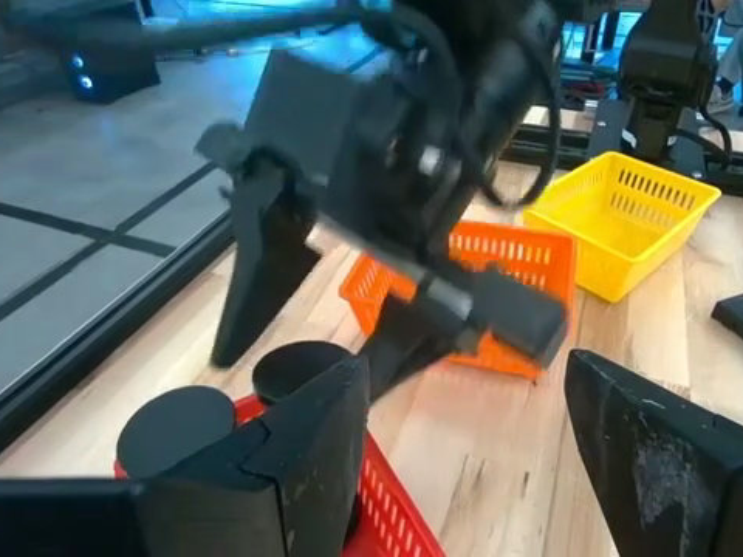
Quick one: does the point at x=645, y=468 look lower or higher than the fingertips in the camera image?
lower
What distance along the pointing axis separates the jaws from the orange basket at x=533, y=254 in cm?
28.4
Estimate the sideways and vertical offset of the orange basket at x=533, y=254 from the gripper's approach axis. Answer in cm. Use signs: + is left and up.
-7.2, -5.8
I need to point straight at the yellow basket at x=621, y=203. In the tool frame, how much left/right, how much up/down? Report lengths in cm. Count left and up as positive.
-18.3, -4.0
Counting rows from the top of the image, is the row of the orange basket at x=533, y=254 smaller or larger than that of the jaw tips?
smaller
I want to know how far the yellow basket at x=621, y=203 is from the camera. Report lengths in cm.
50.2
